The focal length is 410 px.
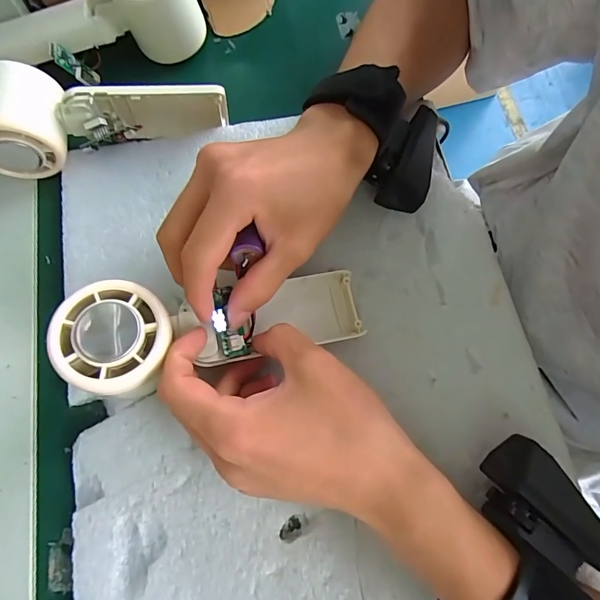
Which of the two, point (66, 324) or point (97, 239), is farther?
point (97, 239)

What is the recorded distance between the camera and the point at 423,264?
272 millimetres

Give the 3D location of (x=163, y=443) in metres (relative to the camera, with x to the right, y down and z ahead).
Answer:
(-0.078, 0.081, 0.239)

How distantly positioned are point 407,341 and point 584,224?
0.399ft

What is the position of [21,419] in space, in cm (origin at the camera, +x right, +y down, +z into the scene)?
(-16.7, 7.1, 25.0)

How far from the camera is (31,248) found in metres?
0.28

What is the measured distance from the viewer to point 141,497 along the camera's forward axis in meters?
0.23

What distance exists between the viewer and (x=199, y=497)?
23.5 cm

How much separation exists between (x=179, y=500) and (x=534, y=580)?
17.4 centimetres

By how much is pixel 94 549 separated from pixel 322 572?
12.2 centimetres

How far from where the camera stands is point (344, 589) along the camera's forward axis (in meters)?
0.22

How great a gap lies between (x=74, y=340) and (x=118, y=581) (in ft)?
0.43

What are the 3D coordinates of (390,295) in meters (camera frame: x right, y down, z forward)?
(0.059, -0.003, 0.268)

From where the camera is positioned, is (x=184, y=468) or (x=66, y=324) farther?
(x=184, y=468)

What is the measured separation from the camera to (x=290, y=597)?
22.2cm

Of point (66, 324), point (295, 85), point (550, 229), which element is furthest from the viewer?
point (295, 85)

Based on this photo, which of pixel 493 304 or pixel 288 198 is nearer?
pixel 288 198

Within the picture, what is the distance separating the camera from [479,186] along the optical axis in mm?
382

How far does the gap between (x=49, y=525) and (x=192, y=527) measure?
0.269ft

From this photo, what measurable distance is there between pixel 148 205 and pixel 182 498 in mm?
186

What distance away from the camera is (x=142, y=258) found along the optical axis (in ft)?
0.88

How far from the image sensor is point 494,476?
0.728ft

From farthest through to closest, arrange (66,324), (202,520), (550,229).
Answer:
(550,229) → (202,520) → (66,324)
